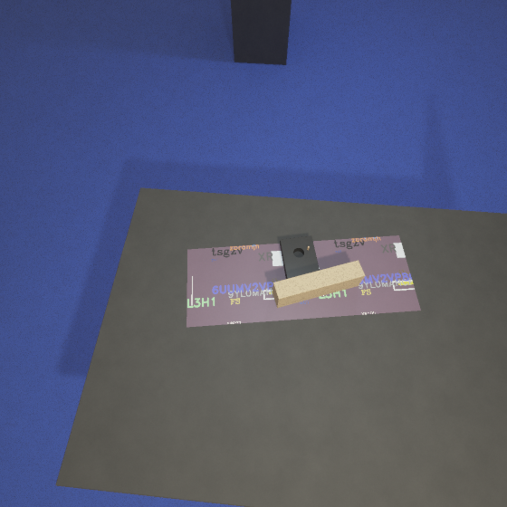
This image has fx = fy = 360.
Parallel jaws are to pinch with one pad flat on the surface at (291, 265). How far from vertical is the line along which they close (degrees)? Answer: 1
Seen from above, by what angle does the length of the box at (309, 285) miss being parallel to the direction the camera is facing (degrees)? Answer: 75
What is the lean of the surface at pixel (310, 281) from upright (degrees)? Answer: 90
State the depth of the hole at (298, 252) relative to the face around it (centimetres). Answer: 2
